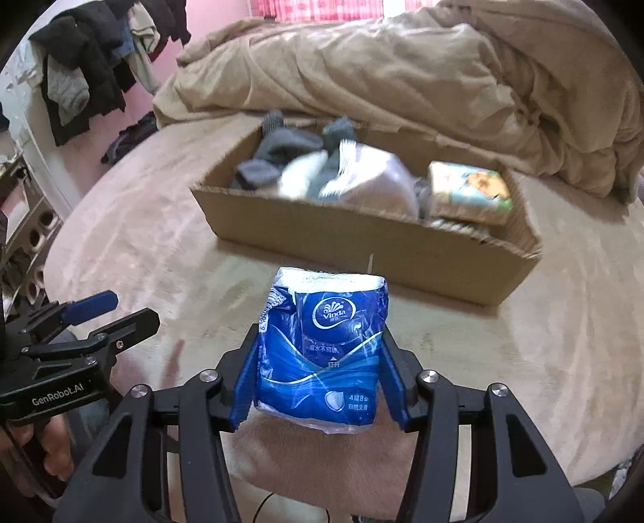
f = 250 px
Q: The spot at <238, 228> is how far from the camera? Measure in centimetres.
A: ~19.4 cm.
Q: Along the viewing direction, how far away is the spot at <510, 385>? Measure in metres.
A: ~0.126 m.
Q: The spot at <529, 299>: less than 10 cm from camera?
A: No.
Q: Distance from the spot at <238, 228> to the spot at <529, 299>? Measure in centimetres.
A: ~26.5 cm.
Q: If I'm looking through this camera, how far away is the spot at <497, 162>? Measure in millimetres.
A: ~174 mm.
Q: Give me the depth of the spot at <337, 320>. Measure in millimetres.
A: ~102 mm.
